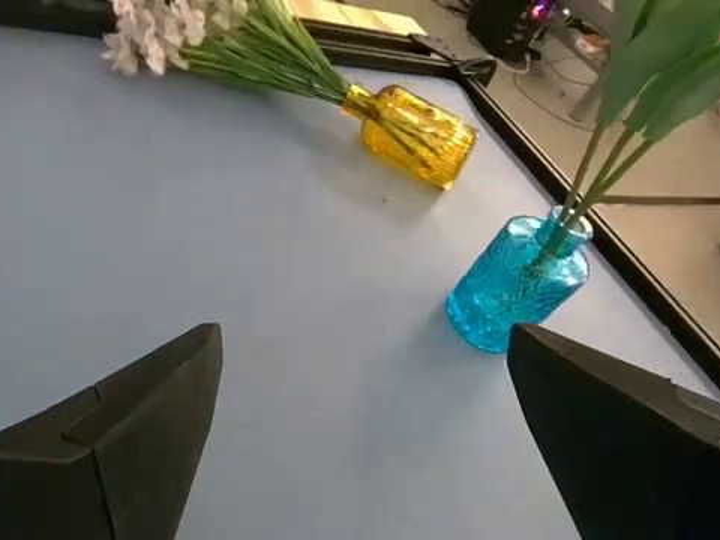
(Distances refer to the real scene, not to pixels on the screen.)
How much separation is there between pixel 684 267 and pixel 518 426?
241.5cm

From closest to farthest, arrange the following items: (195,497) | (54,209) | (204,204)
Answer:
1. (195,497)
2. (54,209)
3. (204,204)

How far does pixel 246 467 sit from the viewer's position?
248 mm

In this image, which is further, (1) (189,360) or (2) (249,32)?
(2) (249,32)

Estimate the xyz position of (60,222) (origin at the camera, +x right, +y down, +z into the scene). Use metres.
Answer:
(-0.191, -0.030, 0.300)

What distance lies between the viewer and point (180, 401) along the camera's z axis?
7.9 centimetres

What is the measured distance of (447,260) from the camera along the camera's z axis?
1.364 ft

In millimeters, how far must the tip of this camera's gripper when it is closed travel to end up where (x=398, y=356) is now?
225

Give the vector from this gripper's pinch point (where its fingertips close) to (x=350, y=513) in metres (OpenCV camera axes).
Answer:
(-0.009, 0.109, 0.144)

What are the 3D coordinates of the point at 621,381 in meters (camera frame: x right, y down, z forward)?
(0.042, 0.018, 0.080)

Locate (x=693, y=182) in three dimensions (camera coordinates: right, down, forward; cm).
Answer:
(201.7, -53.2, 305.5)

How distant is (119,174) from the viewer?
34.4 cm

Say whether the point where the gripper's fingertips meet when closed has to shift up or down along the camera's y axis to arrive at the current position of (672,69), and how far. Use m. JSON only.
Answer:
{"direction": "up", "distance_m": 0.098}

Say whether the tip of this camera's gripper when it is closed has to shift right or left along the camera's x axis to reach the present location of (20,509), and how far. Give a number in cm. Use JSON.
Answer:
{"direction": "left", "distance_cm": 3.6}

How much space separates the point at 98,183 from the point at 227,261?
108mm

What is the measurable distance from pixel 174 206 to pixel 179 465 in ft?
0.97

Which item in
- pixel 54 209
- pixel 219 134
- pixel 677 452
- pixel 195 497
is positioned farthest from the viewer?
pixel 219 134

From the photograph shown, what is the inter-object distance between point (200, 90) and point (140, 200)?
16.5cm

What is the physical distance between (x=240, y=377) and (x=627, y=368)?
0.750 ft

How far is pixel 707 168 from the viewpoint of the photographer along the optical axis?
3299mm

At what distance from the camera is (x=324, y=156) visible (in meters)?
0.45

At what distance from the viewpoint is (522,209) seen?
0.51 metres

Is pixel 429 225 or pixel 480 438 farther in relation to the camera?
pixel 429 225

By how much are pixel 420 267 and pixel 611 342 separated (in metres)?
0.17

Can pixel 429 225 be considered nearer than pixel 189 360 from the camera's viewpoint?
No

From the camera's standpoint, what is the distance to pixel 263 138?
0.43 meters

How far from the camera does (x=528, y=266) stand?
12.38 inches
